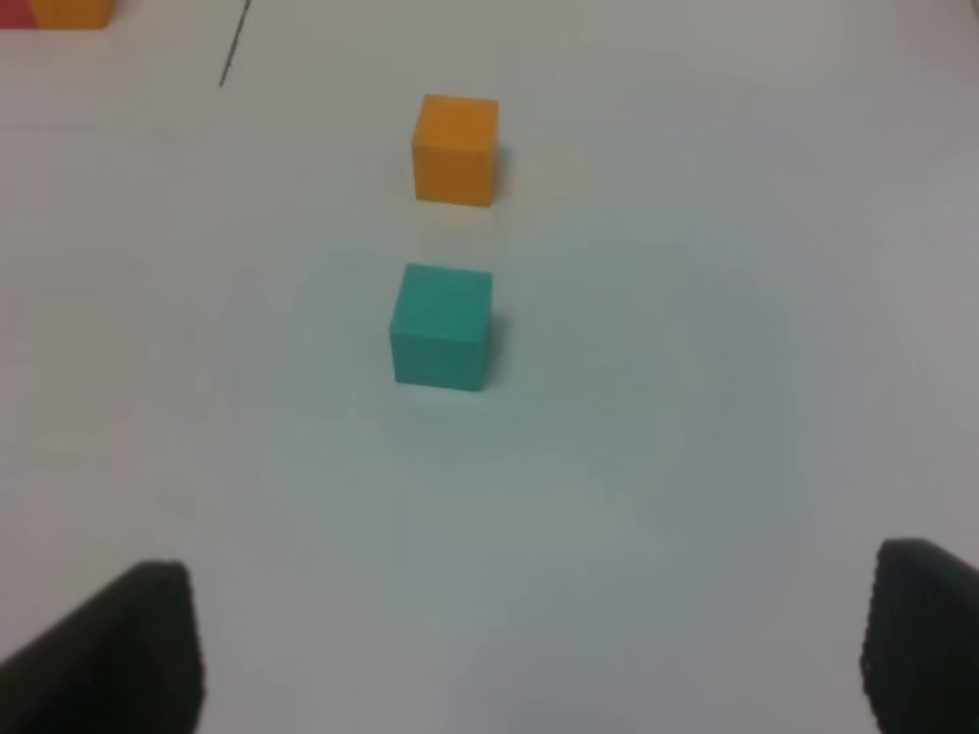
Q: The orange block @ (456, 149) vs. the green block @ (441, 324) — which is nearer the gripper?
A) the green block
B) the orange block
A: A
